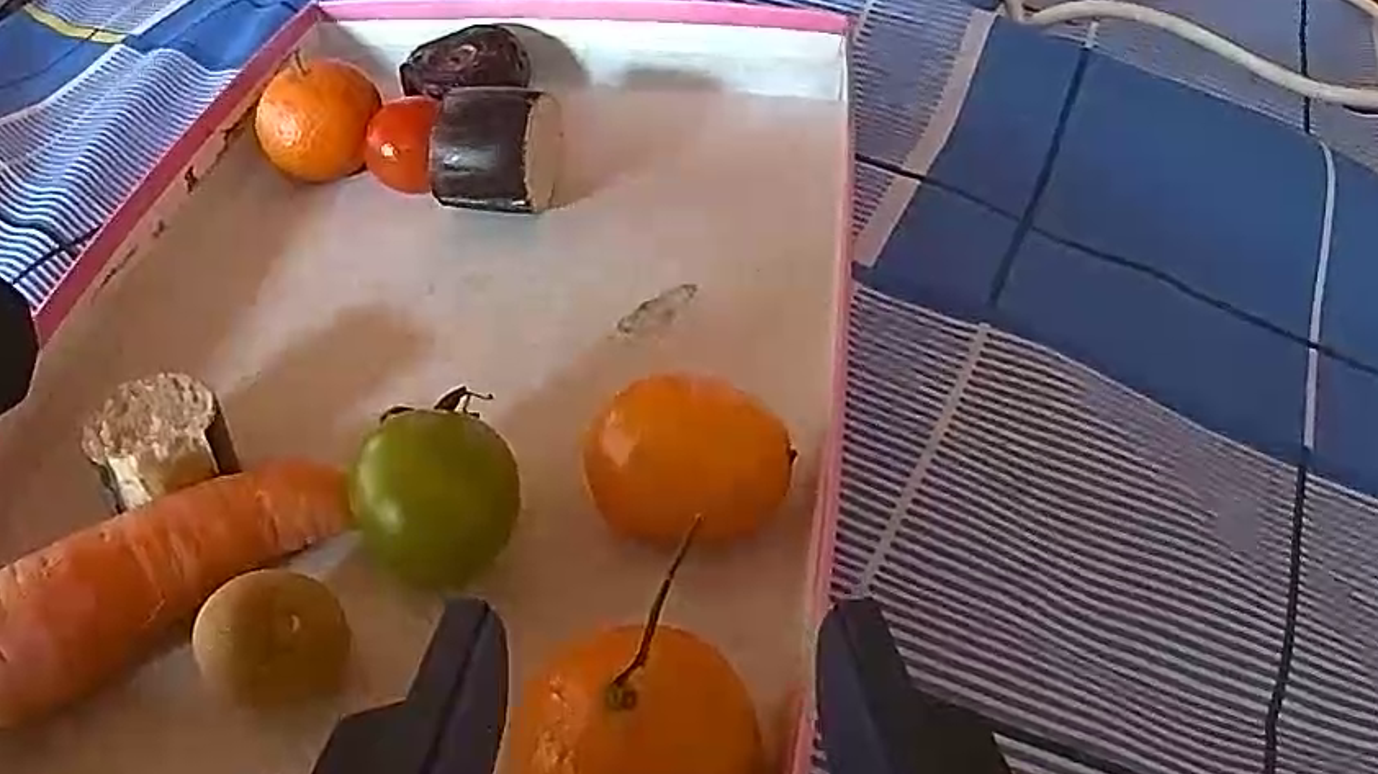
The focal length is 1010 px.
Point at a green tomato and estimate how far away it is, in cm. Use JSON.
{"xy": [431, 488], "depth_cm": 17.8}
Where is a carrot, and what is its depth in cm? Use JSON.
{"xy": [103, 599], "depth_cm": 16.5}
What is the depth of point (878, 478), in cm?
21.4
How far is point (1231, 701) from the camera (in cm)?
17.2
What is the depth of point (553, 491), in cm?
20.9
